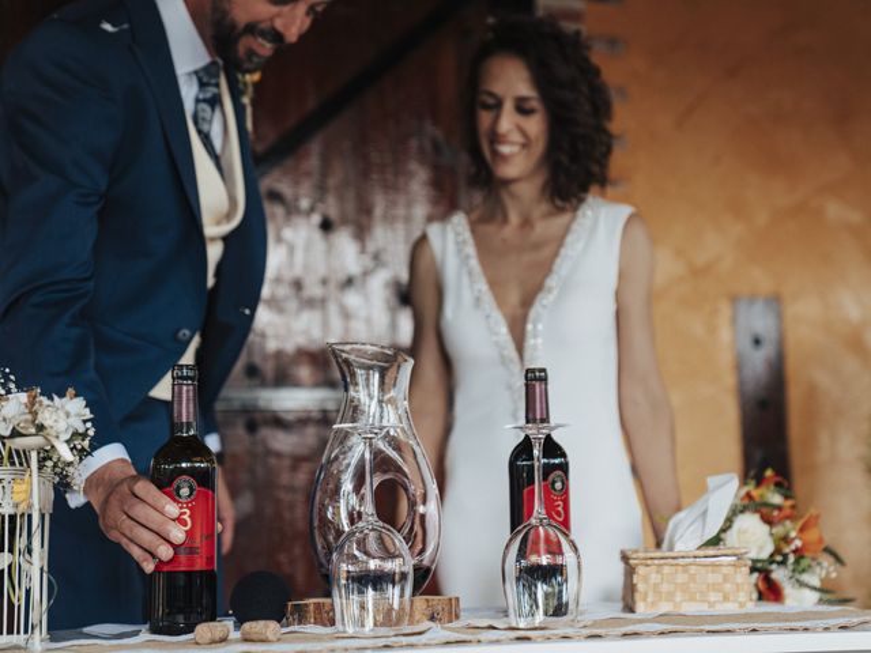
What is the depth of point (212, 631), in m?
1.39
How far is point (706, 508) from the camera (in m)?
1.83
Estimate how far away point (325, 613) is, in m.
1.60
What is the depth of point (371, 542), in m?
1.42
